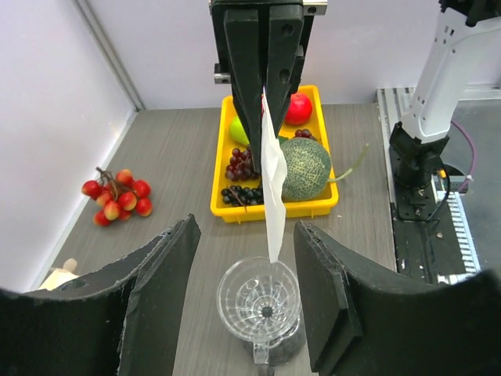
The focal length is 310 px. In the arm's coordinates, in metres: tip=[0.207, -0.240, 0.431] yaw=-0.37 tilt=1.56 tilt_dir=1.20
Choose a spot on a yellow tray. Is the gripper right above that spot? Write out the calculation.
Yellow tray: at (318, 207)
Spot straight below the gripper: (302, 369)
Offset right in the image ≈ 0.063 m
Offset up in the image ≈ 0.255 m
Image right, in the arm's axes = (cos(yaw), sin(yaw)) = (cos(-0.37), sin(-0.37)) = (0.932, -0.362)
Image up, in the arm's axes = (-sin(yaw), cos(yaw)) = (0.362, 0.932)
Move = offset right × image right + offset up × image up = 0.063 × (0.932, -0.362) + 0.255 × (0.362, 0.932) = (0.151, 0.215) m
New position = tip + move = (0.207, -0.240) + (0.151, 0.215) = (0.358, -0.025) m
Length of the move = √(0.151² + 0.215²) = 0.263 m
Lined up (within 0.02 m)? 0.263 ≥ 0.02, so no
